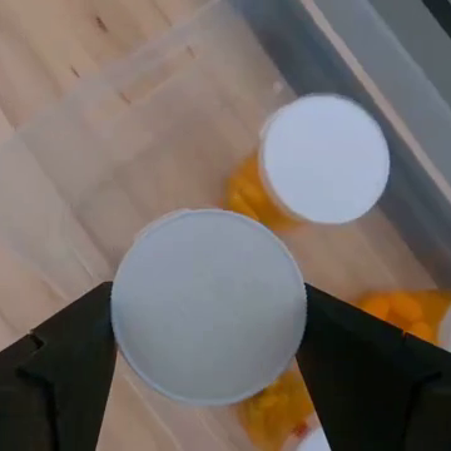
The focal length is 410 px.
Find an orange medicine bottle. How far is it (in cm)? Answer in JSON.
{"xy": [209, 307], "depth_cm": 9.2}
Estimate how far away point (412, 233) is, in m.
0.213
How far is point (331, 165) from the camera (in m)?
0.141
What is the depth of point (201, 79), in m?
0.211
